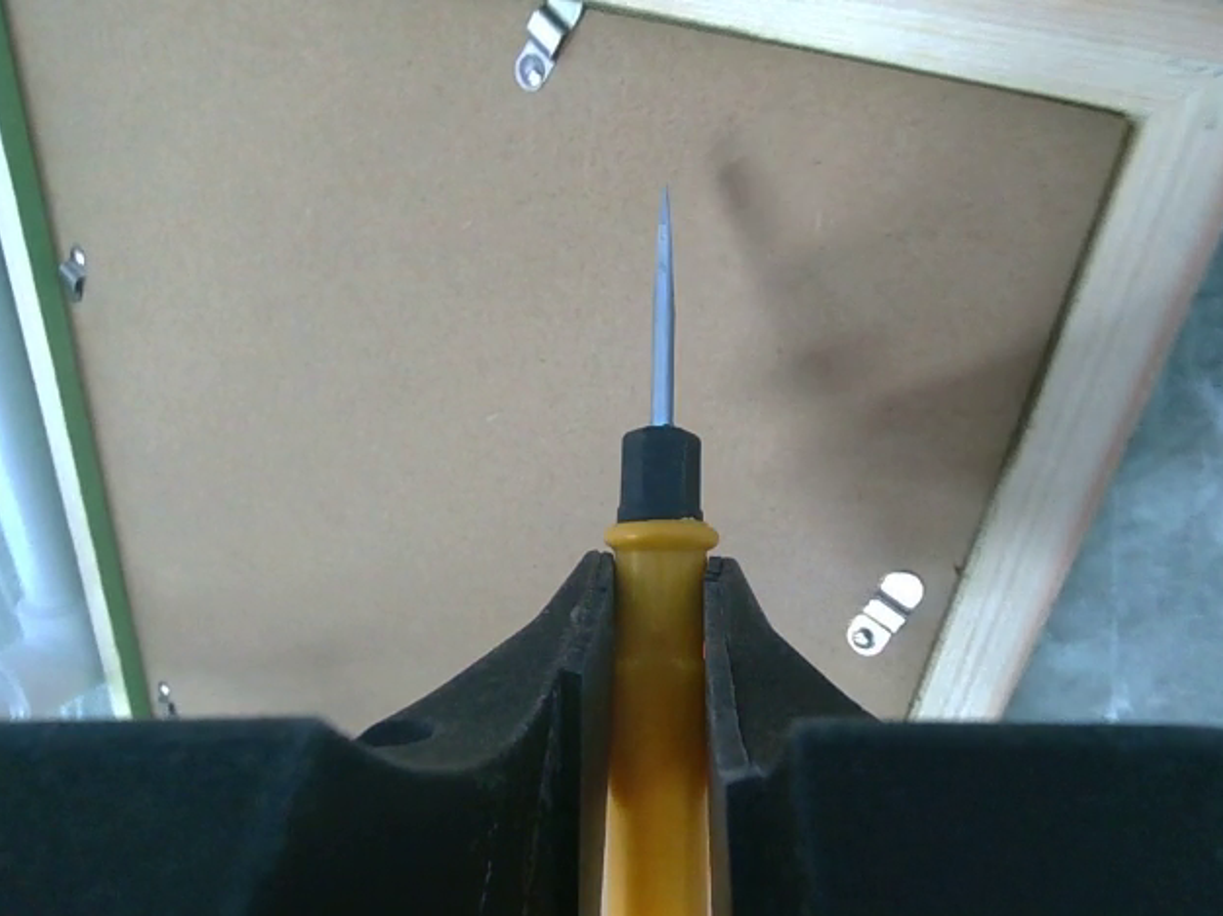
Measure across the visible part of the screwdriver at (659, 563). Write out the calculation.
Actual size ≈ 1.3 cm
Edge pixels: (616, 563), (704, 563)
Size in the image = 704 - 616 = 88 px
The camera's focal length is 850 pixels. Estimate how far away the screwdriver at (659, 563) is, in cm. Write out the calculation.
Depth = focal length × actual size / size in the image = 850 × 1.3 / 88 = 12.6 cm
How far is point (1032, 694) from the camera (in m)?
0.181
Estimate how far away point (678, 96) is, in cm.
16.5
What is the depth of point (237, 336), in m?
0.261
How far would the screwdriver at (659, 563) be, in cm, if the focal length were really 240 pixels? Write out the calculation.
Depth = focal length × actual size / size in the image = 240 × 1.3 / 88 = 3.5 cm
